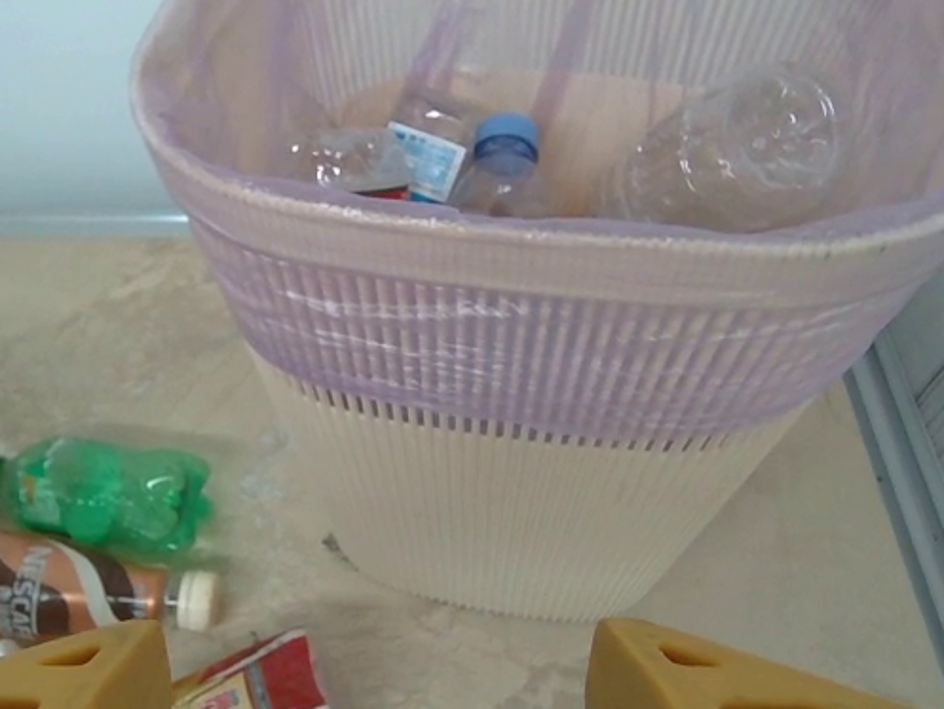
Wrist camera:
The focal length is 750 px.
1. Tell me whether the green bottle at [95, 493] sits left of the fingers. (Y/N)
Y.
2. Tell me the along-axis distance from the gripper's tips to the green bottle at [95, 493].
0.282 m.
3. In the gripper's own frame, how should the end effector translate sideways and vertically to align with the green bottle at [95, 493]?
0.163 m left, 0.174 m down.
